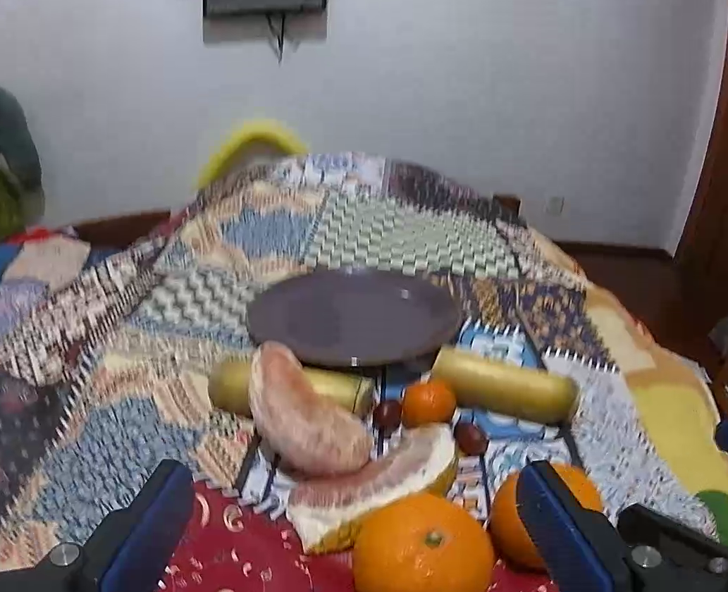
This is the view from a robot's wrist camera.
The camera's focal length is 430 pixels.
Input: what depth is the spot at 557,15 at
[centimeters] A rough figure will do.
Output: 130 cm
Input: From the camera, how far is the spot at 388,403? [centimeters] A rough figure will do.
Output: 29 cm
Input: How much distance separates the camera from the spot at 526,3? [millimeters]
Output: 1271 mm
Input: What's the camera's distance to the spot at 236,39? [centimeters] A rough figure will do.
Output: 123 cm
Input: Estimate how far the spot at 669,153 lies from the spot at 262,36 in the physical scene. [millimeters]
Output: 1891 mm
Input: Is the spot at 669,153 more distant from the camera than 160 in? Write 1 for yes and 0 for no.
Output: 0
